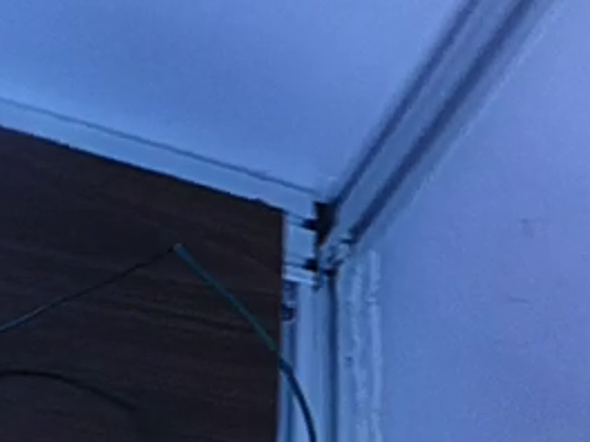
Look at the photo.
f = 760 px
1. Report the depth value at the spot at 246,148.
Approximately 43.3 centimeters.
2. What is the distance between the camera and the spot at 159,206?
Roughly 38.8 centimeters from the viewpoint.
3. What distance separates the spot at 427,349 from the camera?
The camera is 35.4 centimeters from the spot at 427,349.
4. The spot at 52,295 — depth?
It's roughly 32.8 centimeters from the lens.
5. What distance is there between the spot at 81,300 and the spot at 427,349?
I get 16.3 centimeters.
